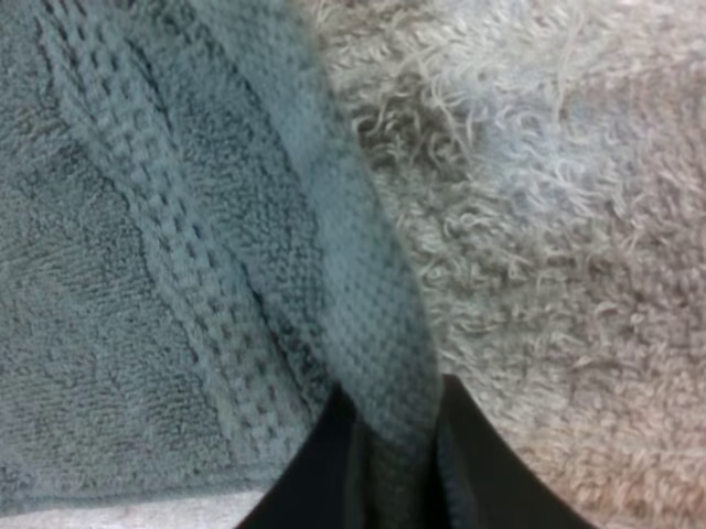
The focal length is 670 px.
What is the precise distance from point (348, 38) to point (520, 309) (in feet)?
0.192

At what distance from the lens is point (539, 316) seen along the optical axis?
0.122 m

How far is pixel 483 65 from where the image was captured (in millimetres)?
114

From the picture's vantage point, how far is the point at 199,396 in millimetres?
149

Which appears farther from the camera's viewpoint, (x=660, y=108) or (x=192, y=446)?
(x=192, y=446)

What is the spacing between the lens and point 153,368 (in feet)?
0.496

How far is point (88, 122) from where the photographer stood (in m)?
0.135

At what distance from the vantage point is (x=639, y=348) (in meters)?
0.117

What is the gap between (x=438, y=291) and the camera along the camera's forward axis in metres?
0.128

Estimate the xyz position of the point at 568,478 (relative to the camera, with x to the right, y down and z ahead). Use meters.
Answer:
(0.039, 0.039, 0.128)

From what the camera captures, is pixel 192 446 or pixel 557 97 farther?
pixel 192 446

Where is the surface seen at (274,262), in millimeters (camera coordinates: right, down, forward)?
(-17, -2, 130)

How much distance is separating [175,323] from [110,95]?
0.157ft

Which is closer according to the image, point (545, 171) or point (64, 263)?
point (545, 171)

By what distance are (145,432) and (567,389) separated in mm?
96

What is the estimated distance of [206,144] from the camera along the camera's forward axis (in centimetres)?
13.1

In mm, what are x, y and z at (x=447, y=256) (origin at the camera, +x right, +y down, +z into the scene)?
(16, -3, 126)

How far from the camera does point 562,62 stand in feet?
0.359

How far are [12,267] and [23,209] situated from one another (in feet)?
0.051

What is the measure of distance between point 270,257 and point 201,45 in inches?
1.61

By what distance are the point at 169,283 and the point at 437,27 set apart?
0.243ft
